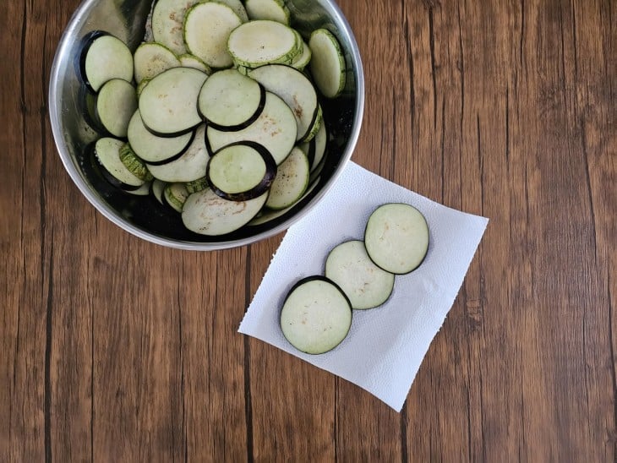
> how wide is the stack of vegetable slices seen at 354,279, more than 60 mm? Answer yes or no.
Yes
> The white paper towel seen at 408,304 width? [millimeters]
199 mm
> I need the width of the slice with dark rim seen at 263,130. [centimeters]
8.5 cm
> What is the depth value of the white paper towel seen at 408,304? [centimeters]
93.6 cm
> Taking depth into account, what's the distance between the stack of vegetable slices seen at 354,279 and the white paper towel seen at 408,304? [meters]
0.067 m
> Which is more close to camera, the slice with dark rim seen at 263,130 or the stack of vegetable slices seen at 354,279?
The slice with dark rim
